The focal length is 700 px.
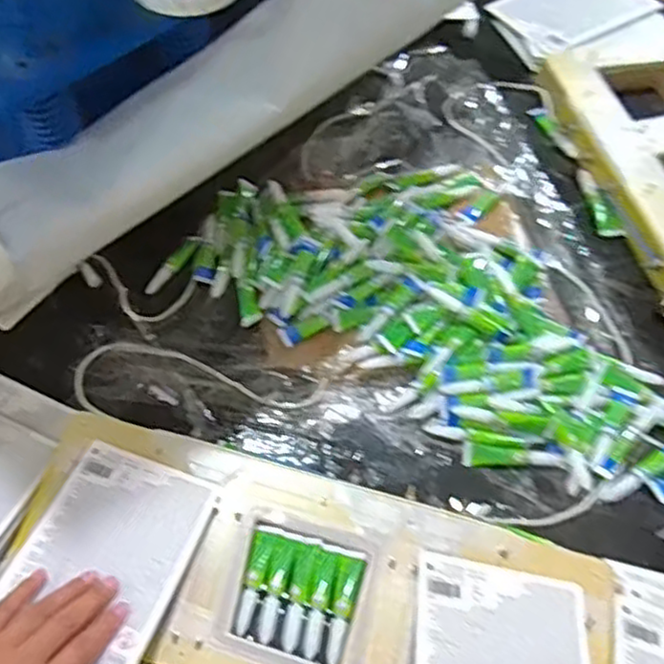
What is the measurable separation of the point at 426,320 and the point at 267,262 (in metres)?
0.157

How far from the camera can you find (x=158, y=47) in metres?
0.560

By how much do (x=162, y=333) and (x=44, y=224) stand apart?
0.172 m

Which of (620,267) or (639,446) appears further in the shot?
(620,267)

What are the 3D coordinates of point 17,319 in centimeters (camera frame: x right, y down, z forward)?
(-30.5, -1.2, 63.3)

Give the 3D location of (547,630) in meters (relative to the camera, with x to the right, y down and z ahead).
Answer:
(0.142, 0.207, 0.522)

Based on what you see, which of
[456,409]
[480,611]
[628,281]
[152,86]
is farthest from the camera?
[628,281]

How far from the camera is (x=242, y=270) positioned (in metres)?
0.680

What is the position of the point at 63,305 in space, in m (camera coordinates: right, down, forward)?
(-0.264, -0.026, 0.649)

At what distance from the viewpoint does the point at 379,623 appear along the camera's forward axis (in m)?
0.510

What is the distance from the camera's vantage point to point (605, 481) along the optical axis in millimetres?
621

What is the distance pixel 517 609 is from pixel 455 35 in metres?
0.684

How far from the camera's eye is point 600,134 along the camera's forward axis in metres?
0.794

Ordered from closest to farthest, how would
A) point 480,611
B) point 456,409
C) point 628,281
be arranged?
point 480,611 < point 456,409 < point 628,281

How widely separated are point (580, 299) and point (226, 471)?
38.1 cm

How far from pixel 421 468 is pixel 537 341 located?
0.514ft

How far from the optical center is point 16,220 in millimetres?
497

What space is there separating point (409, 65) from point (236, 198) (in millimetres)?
289

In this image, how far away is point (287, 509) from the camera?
0.543 m

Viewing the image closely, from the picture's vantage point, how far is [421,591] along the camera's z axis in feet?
1.698

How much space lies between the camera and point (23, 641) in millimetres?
402

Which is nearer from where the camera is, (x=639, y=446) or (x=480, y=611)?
(x=480, y=611)

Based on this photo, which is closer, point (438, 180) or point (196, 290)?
point (196, 290)
